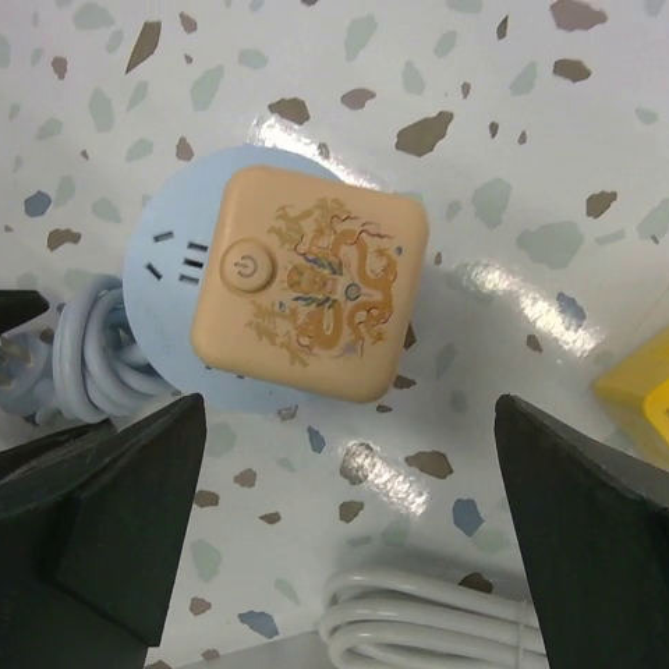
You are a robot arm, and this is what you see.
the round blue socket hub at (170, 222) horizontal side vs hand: Left.
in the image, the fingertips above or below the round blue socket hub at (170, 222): Below.
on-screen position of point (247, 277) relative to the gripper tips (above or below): Above.
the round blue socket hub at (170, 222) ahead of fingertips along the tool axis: 9.4 cm.
